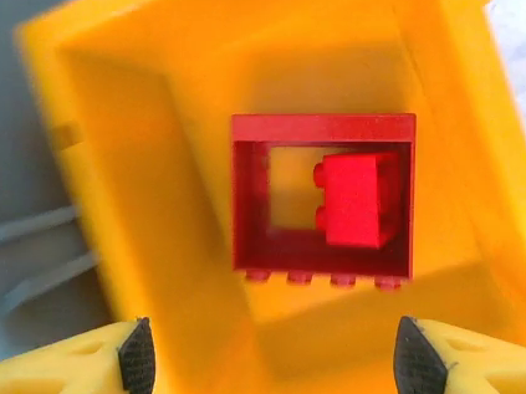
[request] Would advancing the gripper 5.5 cm along its pointing direction carry the fingertips beyond the point level with the bin @ x=158, y=173? Write 1 for yes and 0 for no.
[reply] 0
[request] Should the robot move its gripper left or right to line up with the bin @ x=158, y=173?
[reply] left
[request] If the gripper moved straight forward, would it pass the small red brick @ x=352, y=200 at a distance of at most 1 cm? Write 1 for yes and 0 for no.
[reply] 0
